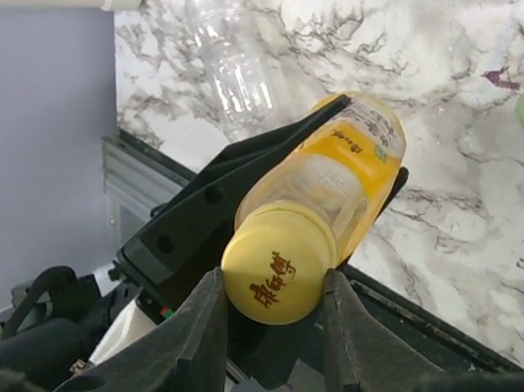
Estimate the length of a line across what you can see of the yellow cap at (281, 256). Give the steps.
Physical span ≈ 3.4 cm
Opposite edges: (251, 318), (306, 208)
Span in pixels = √((306 − 251)² + (318 − 208)²) = 123 px
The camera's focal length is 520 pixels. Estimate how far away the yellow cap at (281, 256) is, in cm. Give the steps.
Distance = focal length × physical span ÷ span in pixels = 520 × 3.4 ÷ 123 = 14.4 cm
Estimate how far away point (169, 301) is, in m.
0.21
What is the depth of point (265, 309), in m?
0.14
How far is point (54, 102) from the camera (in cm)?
70.5
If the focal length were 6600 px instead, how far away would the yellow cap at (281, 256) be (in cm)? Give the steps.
Distance = focal length × physical span ÷ span in pixels = 6600 × 3.4 ÷ 123 = 182.4 cm
